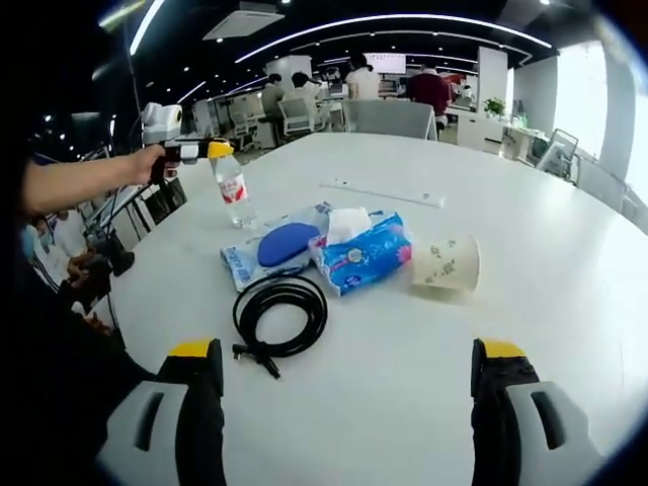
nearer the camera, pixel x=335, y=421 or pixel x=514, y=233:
Pixel x=335, y=421
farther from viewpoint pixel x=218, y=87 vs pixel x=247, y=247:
Pixel x=218, y=87
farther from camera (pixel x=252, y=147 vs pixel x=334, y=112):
Pixel x=252, y=147
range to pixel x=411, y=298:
10.4 in
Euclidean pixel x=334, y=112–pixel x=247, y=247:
154.4 in
